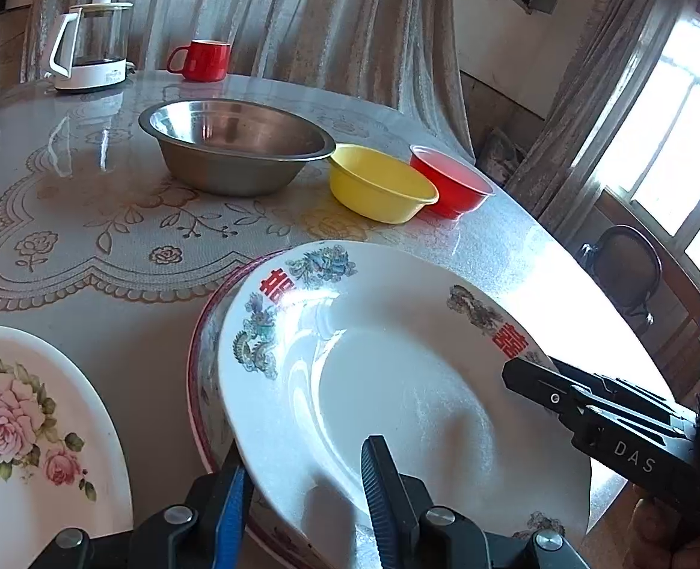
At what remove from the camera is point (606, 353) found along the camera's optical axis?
36.4cm

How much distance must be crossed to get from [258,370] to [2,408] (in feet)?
0.385

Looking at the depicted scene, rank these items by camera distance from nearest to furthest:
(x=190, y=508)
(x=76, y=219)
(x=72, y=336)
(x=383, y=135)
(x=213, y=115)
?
(x=190, y=508), (x=72, y=336), (x=76, y=219), (x=213, y=115), (x=383, y=135)

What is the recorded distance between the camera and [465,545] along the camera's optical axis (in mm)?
59

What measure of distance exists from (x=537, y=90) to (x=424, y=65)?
1.272 meters

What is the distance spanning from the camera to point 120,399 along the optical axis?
5.28 inches

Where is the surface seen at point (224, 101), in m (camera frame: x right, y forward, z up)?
(-0.117, 0.322, 0.187)

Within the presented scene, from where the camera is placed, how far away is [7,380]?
10.3 cm

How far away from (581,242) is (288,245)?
249.0 cm

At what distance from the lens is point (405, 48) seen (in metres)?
1.589

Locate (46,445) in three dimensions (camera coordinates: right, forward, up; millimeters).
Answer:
(-118, 98, -58)

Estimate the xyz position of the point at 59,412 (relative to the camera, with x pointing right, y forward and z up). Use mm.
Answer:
(-114, 106, -46)

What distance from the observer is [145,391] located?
0.467ft

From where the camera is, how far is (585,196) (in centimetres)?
205.5

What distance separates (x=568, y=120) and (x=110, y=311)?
2.696m

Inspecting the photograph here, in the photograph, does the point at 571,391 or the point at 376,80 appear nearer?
the point at 571,391

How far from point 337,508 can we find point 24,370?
0.451 ft

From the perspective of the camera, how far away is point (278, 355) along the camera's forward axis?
14.9cm

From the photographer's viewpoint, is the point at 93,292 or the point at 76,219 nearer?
the point at 93,292

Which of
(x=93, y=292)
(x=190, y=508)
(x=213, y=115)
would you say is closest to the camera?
(x=190, y=508)

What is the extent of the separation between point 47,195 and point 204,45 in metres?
0.523

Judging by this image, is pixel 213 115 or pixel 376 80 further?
pixel 376 80

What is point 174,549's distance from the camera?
0.175 feet
